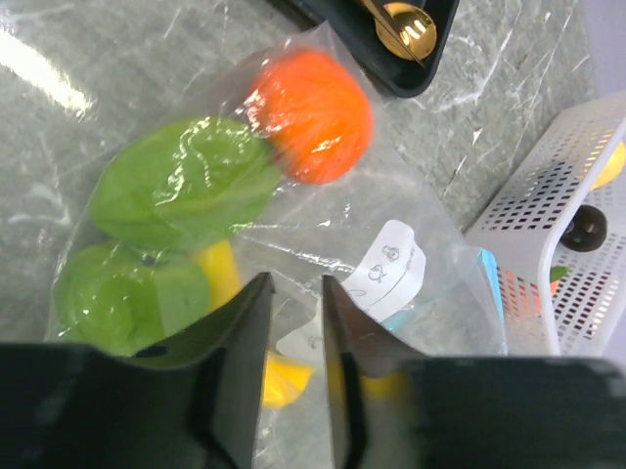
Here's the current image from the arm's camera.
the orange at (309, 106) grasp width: 56 mm
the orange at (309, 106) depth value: 191 mm
